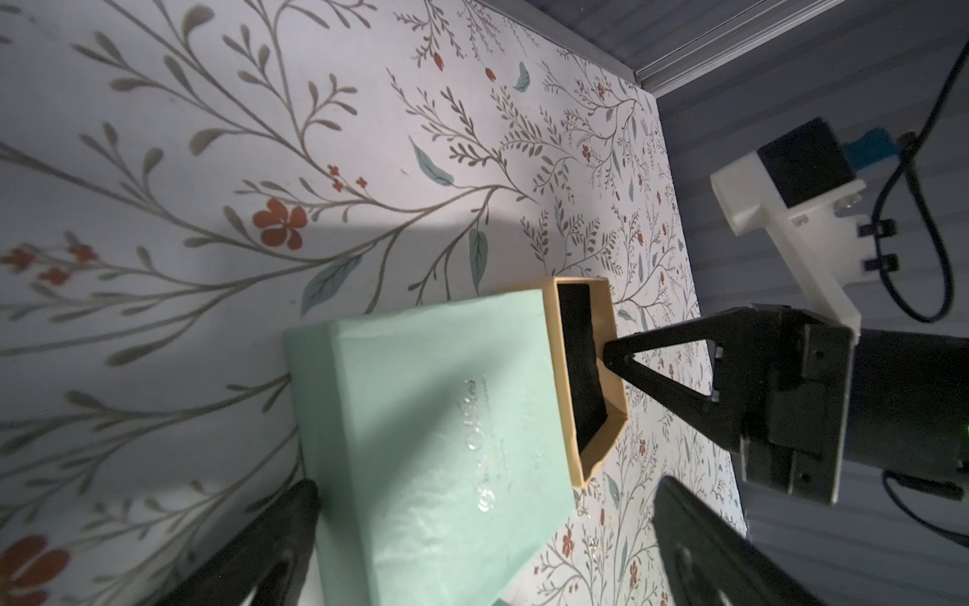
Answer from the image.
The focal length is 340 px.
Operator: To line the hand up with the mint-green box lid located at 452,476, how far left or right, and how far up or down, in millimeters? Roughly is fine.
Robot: left 9; up 6
